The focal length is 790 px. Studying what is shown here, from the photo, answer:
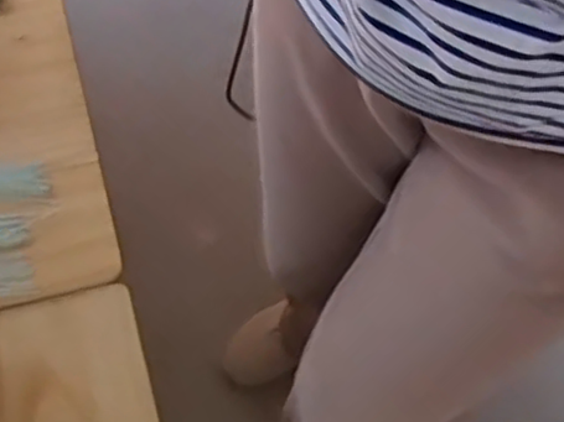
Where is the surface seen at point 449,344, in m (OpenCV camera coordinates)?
(0.114, 0.093, 0.560)

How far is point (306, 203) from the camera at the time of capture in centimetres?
68.1

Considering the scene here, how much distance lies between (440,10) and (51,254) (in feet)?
1.46

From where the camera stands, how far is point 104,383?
2.201 feet

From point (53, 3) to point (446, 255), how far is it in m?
0.48

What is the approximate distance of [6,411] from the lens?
2.115 ft

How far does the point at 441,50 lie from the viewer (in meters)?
0.38

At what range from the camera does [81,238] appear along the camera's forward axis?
2.286 feet

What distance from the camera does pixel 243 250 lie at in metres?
1.25

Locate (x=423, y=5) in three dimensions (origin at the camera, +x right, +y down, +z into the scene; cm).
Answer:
(6.4, -9.5, 37.4)

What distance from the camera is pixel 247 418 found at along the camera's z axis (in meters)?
1.16

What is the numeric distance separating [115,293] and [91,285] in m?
0.02

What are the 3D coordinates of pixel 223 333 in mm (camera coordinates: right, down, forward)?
(-92, 189, 1207)

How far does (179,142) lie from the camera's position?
1.26 metres

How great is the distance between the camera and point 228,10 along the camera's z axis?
4.509ft
